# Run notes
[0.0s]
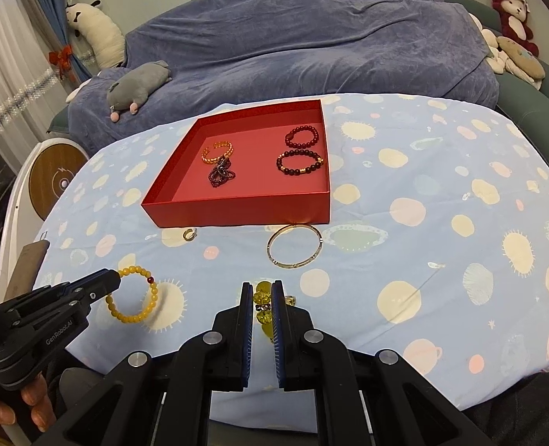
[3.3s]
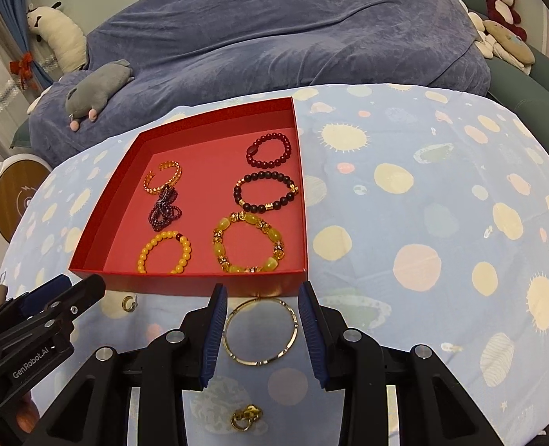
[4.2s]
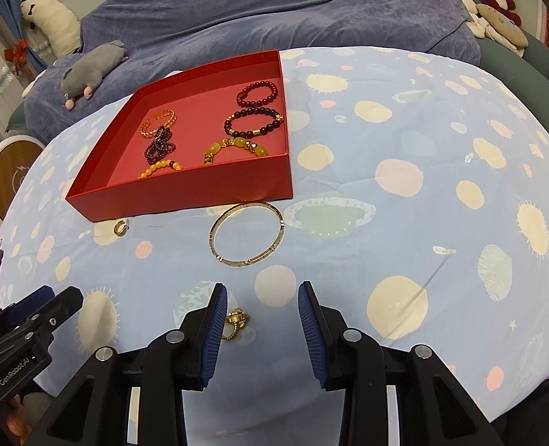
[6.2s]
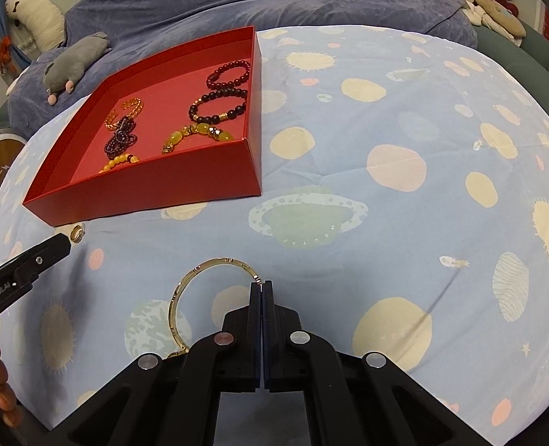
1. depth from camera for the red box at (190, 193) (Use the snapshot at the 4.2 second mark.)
Roughly 0.194 m.
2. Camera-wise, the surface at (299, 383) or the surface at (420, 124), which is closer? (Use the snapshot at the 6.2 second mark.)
The surface at (299, 383), I think.
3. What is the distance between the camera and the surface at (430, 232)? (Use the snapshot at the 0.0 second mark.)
The camera is 0.238 m from the surface at (430, 232).
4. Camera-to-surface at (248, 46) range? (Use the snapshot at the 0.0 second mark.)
1.051 m.
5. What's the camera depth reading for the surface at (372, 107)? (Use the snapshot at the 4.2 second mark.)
Roughly 0.257 m from the viewpoint.
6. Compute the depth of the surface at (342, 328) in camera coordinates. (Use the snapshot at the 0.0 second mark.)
0.200 m from the camera.
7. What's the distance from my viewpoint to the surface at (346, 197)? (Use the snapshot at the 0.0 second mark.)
The depth is 0.295 m.
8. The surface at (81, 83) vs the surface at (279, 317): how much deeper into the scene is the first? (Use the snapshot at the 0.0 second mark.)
It's 0.930 m deeper.
